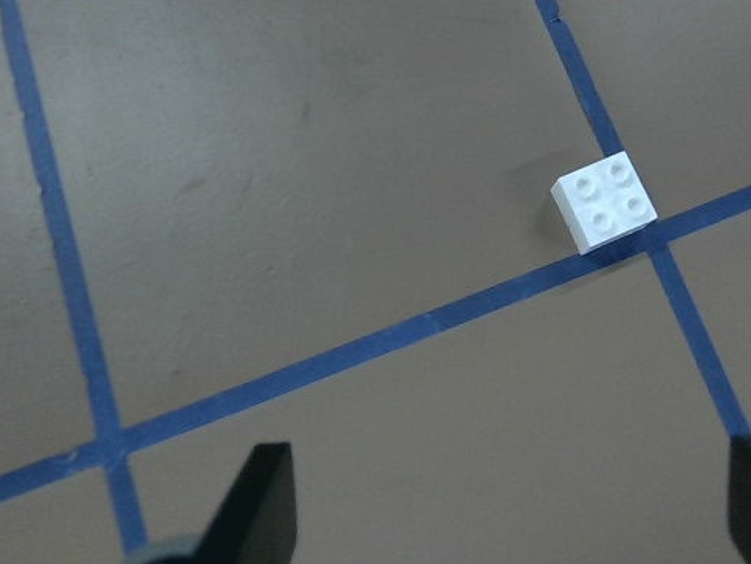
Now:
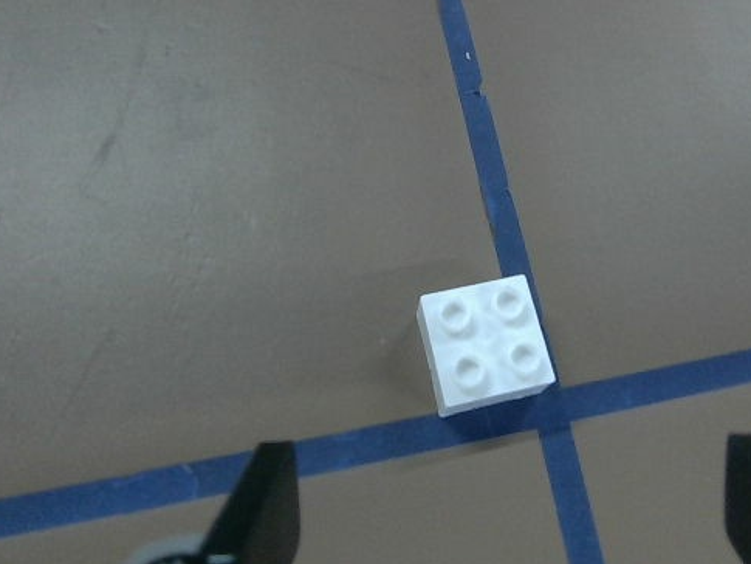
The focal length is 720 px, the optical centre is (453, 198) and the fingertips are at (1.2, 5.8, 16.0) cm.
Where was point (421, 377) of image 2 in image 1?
[563, 231]
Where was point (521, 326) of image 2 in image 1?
[629, 185]
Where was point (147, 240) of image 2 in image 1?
[355, 173]
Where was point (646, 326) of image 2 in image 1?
[709, 169]
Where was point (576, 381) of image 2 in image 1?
[668, 215]
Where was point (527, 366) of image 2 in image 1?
[638, 211]
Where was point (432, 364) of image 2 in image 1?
[573, 221]
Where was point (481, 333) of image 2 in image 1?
[604, 195]
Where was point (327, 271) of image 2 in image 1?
[482, 172]
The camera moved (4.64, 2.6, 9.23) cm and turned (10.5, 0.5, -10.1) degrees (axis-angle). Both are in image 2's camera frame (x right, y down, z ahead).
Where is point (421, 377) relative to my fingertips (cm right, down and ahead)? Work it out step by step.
In image 1: (563, 231)
Lens distortion: small
With the camera's turn undone = (563, 231) rotated by (-10.5, -0.5, 10.1) degrees = (540, 384)
Parallax in x = 540 - 421 = 119 px
Pixels from centre = 540 - 453 = 87 px
Depth = (focal length * move right - pixels from centre * move ahead) / parallax = (720 * 4.64 - 87 * 9.23) / 119 = (3340.8 - 803.01) / 119 = 2537.79 / 119 = 21.3 cm
Right of the camera = (x - centre x) * depth / focal length = (421 - 453) * 21.3 / 720 = -0.9 cm
Down from the camera = (y - centre y) * depth / focal length = (377 - 198) * 21.3 / 720 = 5.3 cm
Offset = (right, down, depth) - fingertips = (-0.9, 5.3, 21.3) - (1.2, 5.8, 16.0) = (-2.1, -0.5, 5.3) cm
Is that point where the fingertips would close? no
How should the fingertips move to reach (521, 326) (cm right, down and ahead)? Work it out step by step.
In image 1: (629, 185)
Lens distortion: small
With the camera's turn undone = (629, 185) rotated by (-10.5, -0.5, 10.1) degrees = (613, 349)
Parallax in x = 613 - 521 = 92 px
Pixels from centre = 613 - 453 = 160 px
Depth = (focal length * move right - pixels from centre * move ahead) / parallax = (720 * 4.64 - 160 * 9.23) / 92 = (3340.8 - 1476.8) / 92 = 1864 / 92 = 20.3 cm
Right of the camera = (x - centre x) * depth / focal length = (521 - 453) * 20.3 / 720 = 1.9 cm
Down from the camera = (y - centre y) * depth / focal length = (326 - 198) * 20.3 / 720 = 3.6 cm
Offset = (right, down, depth) - fingertips = (1.9, 3.6, 20.3) - (1.2, 5.8, 16.0) = (0.7, -2.2, 4.3) cm
Is that point where the fingertips would close? no
